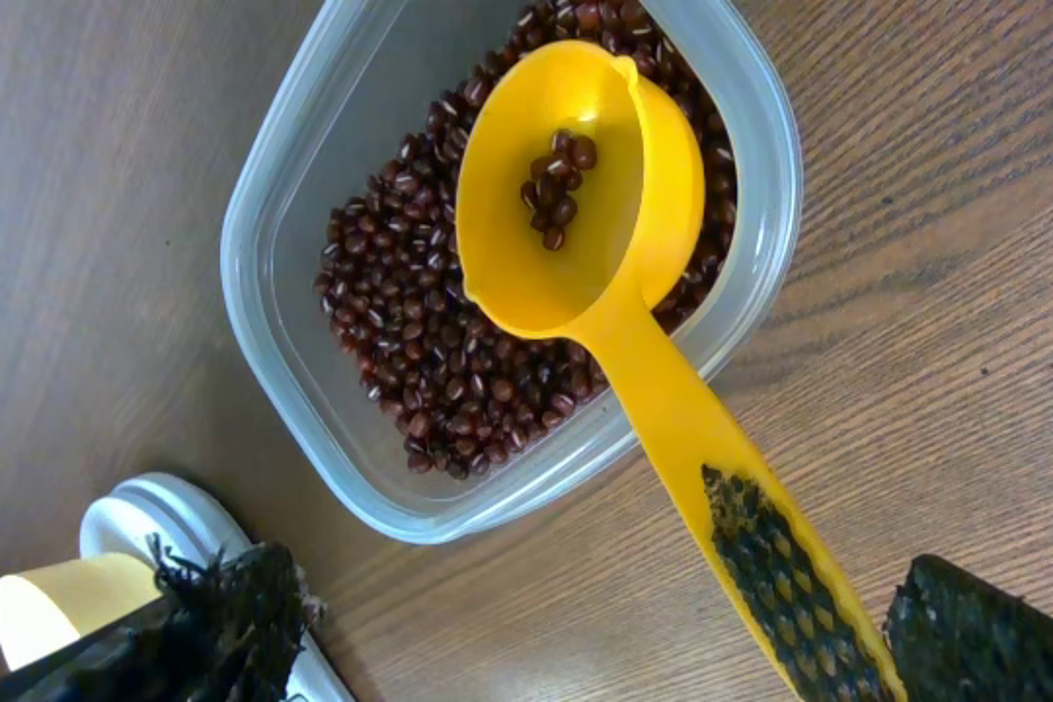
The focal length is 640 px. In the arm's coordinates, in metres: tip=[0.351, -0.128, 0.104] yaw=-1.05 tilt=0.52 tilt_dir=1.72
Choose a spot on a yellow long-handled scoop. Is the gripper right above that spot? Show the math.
Yellow long-handled scoop: at (741, 506)
Spot straight below the gripper: (673, 504)
Offset right in the image ~ 0.013 m
Offset up in the image ~ 0.004 m
Image right, in the arm's axes = (cos(yaw), sin(yaw)) = (cos(-1.05), sin(-1.05)) = (0.498, -0.867)
Image up, in the arm's axes = (-sin(yaw), cos(yaw)) = (0.867, 0.498)
Move = offset right * image right + offset up * image up = 0.013 * (0.498, -0.867) + 0.004 * (0.867, 0.498) = (0.010, -0.009) m
Goal = tip + move = (0.351, -0.128) + (0.010, -0.009) = (0.361, -0.137) m
Distance to move = sqrt(0.010**2 + (-0.009)**2) = 0.013 m
Lined up (within 0.02 m)? 0.013 < 0.02, so yes
